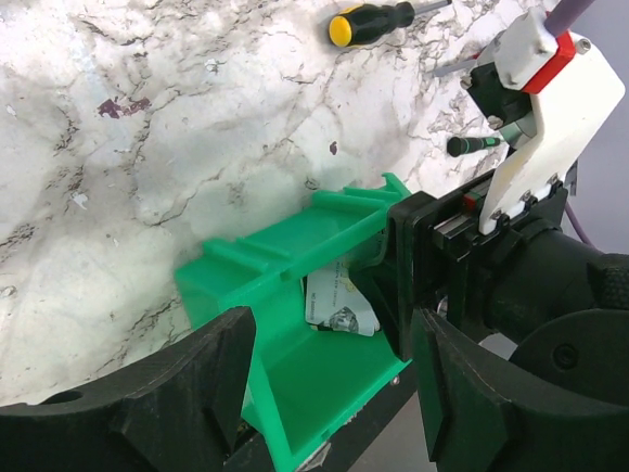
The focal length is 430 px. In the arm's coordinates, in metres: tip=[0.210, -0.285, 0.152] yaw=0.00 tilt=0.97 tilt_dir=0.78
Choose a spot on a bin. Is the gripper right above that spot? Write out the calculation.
Bin: pixel (282, 270)
Going straight down, the gripper lands at: (163, 255)
Offset right in the image: about 0.028 m
Offset up in the image: about 0.000 m
Image right, in the arm's axes = (cos(yaw), sin(yaw)) = (cos(0.00), sin(0.00)) = (1.000, 0.000)
Image up, in the arm's axes = (-sin(yaw), cos(yaw)) = (0.000, 1.000)
Move = offset right * image right + offset up * image up = 0.028 * (1.000, 0.000) + 0.000 * (0.000, 1.000) = (0.028, 0.000) m
Goal = tip + move = (0.210, -0.285) + (0.028, 0.000) = (0.238, -0.285) m
Length of the move = sqrt(0.028^2 + 0.000^2) = 0.028 m
Lined up (within 0.02 m)? 0.028 >= 0.02, so no
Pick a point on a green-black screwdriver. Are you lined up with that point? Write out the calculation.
Green-black screwdriver: pixel (472, 143)
Going straight down, the gripper lands at: (163, 255)
Offset right in the image: about 0.314 m
Offset up in the image: about 0.066 m
Image right, in the arm's axes = (cos(yaw), sin(yaw)) = (cos(0.00), sin(0.00)) = (1.000, 0.000)
Image up, in the arm's axes = (-sin(yaw), cos(yaw)) = (0.000, 1.000)
Move = offset right * image right + offset up * image up = 0.314 * (1.000, 0.000) + 0.066 * (0.000, 1.000) = (0.314, 0.066) m
Goal = tip + move = (0.210, -0.285) + (0.314, 0.066) = (0.524, -0.219) m
Length of the move = sqrt(0.314^2 + 0.066^2) = 0.321 m
Lined up (within 0.02 m)? 0.321 >= 0.02, so no
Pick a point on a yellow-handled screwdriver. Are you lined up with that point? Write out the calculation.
Yellow-handled screwdriver: pixel (369, 21)
Going straight down, the gripper lands at: (163, 255)
Offset right in the image: about 0.139 m
Offset up in the image: about 0.142 m
Image right, in the arm's axes = (cos(yaw), sin(yaw)) = (cos(0.00), sin(0.00)) = (1.000, 0.000)
Image up, in the arm's axes = (-sin(yaw), cos(yaw)) = (0.000, 1.000)
Move = offset right * image right + offset up * image up = 0.139 * (1.000, 0.000) + 0.142 * (0.000, 1.000) = (0.139, 0.142) m
Goal = tip + move = (0.210, -0.285) + (0.139, 0.142) = (0.349, -0.143) m
Length of the move = sqrt(0.139^2 + 0.142^2) = 0.199 m
Lined up (within 0.02 m)? 0.199 >= 0.02, so no
